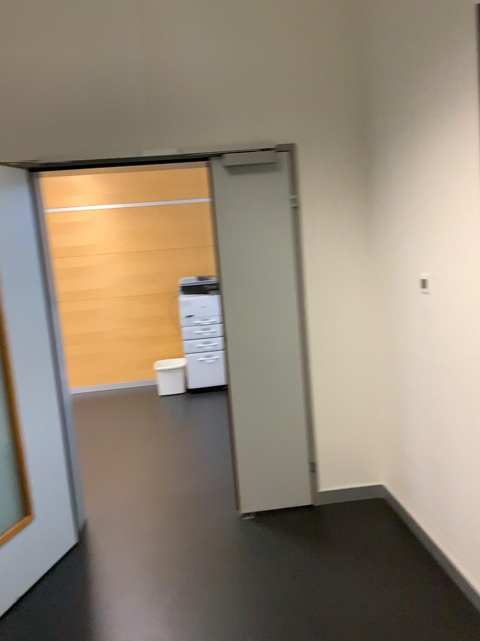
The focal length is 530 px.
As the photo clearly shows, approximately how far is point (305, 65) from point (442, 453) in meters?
2.05

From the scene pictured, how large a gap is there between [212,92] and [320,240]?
967 mm

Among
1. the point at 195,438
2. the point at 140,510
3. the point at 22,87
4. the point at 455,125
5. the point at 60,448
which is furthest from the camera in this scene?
the point at 195,438

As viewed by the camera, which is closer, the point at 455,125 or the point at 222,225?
the point at 455,125

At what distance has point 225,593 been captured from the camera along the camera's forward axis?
2.36 meters

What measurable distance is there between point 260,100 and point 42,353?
1.77m

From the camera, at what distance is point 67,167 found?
274 cm

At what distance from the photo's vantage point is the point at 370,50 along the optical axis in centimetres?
256

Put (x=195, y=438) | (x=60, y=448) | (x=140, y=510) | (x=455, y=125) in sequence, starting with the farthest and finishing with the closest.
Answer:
(x=195, y=438) → (x=140, y=510) → (x=60, y=448) → (x=455, y=125)

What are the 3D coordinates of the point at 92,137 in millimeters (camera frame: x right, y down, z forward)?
(-754, -904, 2738)

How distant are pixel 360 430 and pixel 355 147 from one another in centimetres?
159

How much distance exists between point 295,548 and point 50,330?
175 cm

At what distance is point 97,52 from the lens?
2695 millimetres

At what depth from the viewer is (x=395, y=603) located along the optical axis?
218cm

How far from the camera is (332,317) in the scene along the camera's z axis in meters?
3.00

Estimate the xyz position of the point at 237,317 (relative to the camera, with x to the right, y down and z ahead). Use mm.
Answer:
(-8, 25, 2930)

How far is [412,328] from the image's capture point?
2373mm

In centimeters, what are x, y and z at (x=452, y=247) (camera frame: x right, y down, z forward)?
(78, -24, 193)

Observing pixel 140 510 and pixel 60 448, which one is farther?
pixel 140 510

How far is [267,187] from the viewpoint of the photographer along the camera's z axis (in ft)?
9.40

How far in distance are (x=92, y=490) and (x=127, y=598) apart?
48.0 inches

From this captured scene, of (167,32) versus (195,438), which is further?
(195,438)

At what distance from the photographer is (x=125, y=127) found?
9.03 feet
